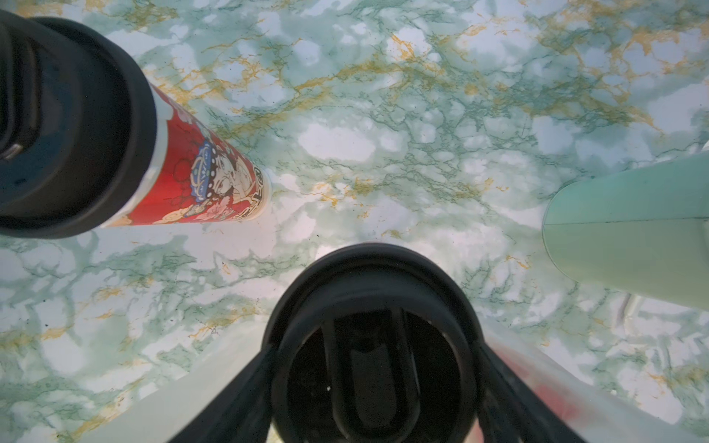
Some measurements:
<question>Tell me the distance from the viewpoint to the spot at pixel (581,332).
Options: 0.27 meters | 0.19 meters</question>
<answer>0.27 meters</answer>
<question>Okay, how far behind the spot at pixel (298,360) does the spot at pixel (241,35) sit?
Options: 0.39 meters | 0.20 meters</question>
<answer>0.20 meters</answer>
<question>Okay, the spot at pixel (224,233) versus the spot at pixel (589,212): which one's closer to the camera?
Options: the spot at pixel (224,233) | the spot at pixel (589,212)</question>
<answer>the spot at pixel (589,212)</answer>
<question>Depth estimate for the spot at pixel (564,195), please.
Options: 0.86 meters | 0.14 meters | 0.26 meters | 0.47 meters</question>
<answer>0.26 meters</answer>
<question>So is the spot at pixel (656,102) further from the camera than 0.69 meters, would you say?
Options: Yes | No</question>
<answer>No</answer>
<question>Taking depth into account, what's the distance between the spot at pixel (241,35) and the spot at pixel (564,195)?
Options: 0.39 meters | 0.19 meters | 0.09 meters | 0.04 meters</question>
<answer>0.39 meters</answer>
